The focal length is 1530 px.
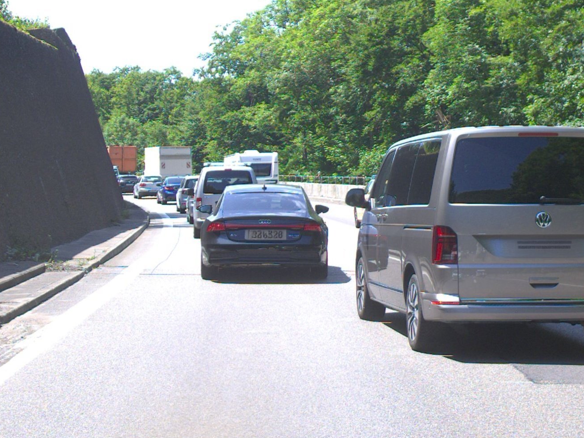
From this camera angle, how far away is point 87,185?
36.3 meters

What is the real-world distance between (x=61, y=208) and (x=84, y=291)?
10034 millimetres

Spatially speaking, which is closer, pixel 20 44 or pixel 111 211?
pixel 20 44

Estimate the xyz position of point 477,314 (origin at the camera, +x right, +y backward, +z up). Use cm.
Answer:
(145, -1191, -74)

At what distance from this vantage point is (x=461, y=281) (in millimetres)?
11978

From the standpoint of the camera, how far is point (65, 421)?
31.0 feet

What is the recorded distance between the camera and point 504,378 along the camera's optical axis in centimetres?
1166

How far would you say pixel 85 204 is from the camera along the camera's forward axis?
110ft

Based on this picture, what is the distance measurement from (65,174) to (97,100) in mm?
16621

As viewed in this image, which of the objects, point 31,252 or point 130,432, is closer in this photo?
point 130,432

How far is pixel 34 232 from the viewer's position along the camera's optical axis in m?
25.3

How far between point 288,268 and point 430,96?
178ft

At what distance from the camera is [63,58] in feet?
130

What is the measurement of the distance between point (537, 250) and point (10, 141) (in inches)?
614

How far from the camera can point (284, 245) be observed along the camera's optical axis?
21.2 meters

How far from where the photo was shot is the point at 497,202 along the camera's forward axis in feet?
39.8

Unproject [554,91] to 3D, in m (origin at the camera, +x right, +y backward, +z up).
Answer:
(10.91, -63.28, 5.27)

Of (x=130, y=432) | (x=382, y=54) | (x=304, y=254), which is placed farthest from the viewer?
(x=382, y=54)

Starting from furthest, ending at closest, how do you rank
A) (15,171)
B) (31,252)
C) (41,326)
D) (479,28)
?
(479,28)
(15,171)
(31,252)
(41,326)

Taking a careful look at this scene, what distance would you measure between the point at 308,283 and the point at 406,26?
187 feet

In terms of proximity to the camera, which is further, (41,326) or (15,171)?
(15,171)

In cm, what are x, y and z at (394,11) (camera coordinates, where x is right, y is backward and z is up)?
(521, -7778, 1053)

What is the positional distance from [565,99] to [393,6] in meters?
28.1
